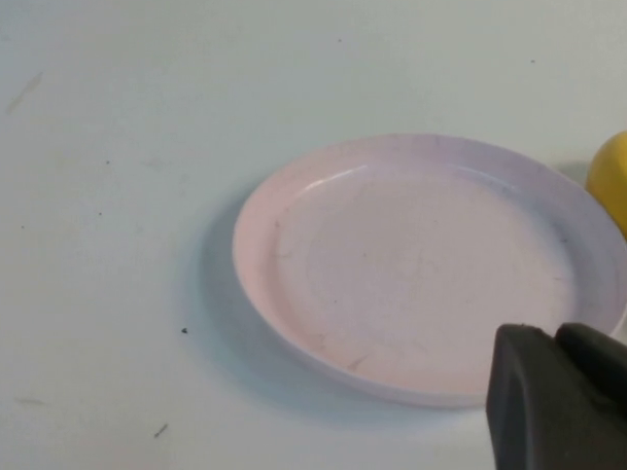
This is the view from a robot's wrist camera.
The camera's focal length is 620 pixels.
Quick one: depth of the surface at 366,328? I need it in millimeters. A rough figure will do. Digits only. 283
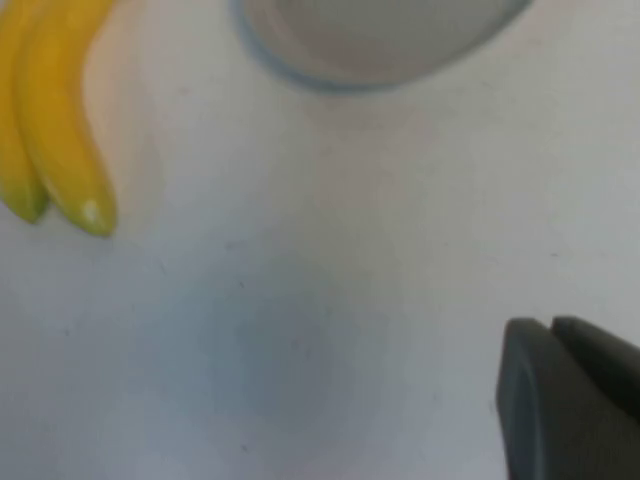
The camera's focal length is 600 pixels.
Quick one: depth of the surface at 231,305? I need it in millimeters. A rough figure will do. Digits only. 328
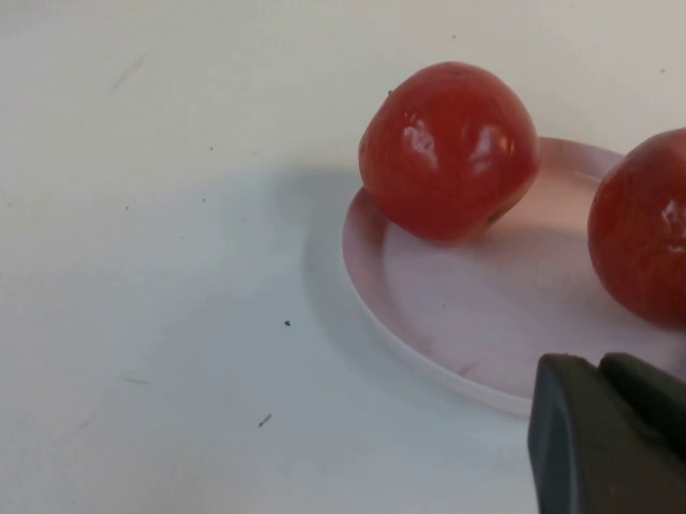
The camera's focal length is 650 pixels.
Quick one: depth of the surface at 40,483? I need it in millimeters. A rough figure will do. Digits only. 234
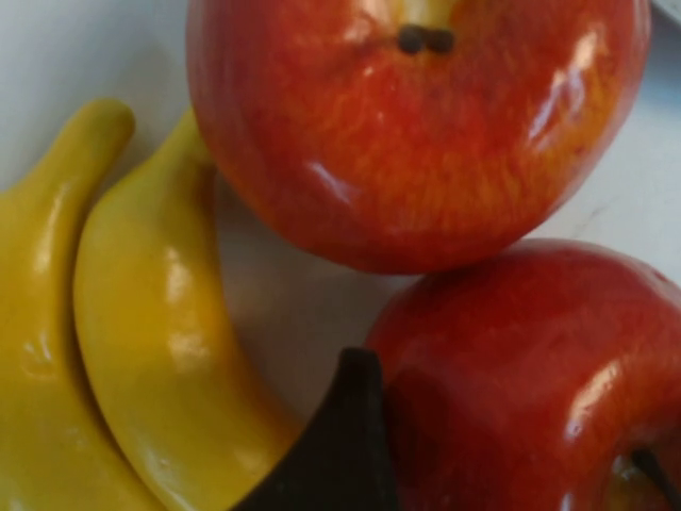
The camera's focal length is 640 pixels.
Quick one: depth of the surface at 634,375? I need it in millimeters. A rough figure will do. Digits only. 106
